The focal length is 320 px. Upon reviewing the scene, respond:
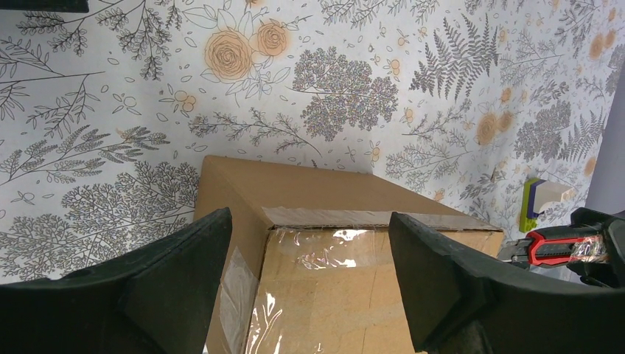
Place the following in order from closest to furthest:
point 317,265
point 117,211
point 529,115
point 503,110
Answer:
point 317,265 → point 117,211 → point 503,110 → point 529,115

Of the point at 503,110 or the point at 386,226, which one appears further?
the point at 503,110

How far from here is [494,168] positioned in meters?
0.482

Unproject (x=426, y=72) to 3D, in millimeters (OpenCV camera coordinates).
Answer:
(131, -125, 367)

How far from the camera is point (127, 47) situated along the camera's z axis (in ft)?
0.751

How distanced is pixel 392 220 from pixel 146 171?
20.9 centimetres

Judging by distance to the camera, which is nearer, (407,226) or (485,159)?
(407,226)

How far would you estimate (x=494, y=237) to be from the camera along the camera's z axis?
0.747 feet

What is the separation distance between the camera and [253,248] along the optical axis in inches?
6.07

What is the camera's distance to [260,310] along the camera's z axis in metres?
0.149

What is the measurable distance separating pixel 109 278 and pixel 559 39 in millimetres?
621

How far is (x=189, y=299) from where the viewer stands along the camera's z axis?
0.327 ft

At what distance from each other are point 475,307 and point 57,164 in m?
0.276

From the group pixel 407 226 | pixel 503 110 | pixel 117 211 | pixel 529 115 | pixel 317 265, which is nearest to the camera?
pixel 407 226

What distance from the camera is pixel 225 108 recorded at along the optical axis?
273 mm

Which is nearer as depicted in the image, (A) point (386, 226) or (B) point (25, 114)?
(A) point (386, 226)

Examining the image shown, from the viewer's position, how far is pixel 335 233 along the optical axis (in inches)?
6.21

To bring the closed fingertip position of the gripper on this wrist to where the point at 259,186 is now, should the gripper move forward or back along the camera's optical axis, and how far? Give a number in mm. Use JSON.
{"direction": "forward", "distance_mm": 55}

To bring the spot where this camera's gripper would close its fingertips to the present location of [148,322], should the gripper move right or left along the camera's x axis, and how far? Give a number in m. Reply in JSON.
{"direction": "left", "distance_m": 0.038}

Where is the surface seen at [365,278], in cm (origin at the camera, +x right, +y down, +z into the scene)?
(2.9, 5.5, 17.8)

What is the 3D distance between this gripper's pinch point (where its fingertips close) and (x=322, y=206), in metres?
0.038

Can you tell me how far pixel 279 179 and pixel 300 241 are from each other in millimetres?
93

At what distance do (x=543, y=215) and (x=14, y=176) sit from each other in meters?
0.751

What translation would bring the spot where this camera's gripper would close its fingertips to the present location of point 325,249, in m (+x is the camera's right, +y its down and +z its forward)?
(0.008, 0.016, 0.009)

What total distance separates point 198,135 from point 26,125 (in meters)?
0.112

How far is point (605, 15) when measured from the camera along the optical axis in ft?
1.669

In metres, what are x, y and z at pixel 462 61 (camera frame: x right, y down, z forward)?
(0.184, -0.147, 0.390)
